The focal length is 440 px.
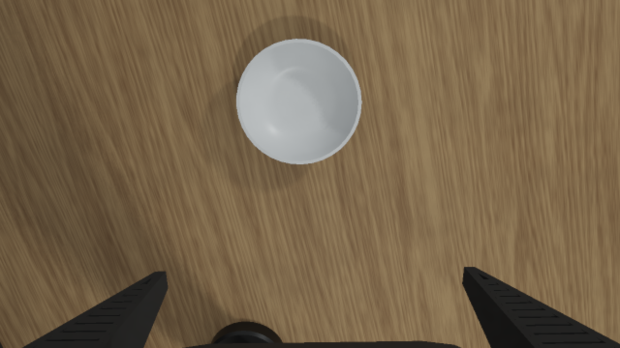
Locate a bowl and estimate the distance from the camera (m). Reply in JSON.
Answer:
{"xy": [298, 101], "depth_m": 0.431}

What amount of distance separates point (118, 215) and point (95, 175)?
0.048m

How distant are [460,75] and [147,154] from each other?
0.320 m

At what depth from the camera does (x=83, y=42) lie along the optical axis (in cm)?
42.2

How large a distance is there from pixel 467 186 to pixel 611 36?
190 mm

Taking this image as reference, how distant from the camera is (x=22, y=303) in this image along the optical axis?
50.6 centimetres

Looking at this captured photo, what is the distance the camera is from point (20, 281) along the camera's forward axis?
1.634ft

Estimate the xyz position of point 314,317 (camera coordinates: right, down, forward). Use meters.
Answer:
(0.005, 0.164, 0.507)

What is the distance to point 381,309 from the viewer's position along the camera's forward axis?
50.3 centimetres

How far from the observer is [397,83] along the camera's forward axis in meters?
0.429

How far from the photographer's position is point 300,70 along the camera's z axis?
42.3 cm

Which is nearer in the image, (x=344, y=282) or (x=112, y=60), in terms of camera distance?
(x=112, y=60)

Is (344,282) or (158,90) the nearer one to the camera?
(158,90)

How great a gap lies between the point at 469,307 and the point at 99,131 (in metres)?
0.440

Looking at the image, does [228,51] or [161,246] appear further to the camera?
[161,246]

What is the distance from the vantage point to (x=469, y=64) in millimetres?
423

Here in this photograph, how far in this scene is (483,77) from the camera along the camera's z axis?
426mm

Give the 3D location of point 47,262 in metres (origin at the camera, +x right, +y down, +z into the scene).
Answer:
(-0.289, 0.098, 0.491)
